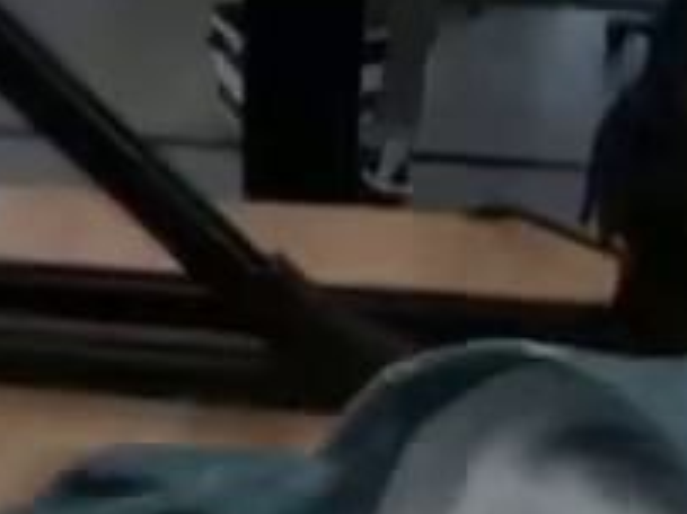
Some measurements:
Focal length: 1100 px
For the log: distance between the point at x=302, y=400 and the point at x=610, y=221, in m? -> Roughly 0.141 m
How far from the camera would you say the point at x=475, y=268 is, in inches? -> Roughly 21.5 in
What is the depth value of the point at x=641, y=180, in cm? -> Roughly 37.6 cm
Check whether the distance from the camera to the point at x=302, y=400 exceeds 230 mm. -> Yes
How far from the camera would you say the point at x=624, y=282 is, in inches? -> Roughly 16.9 in
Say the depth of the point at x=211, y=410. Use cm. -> Roughly 44.7 cm
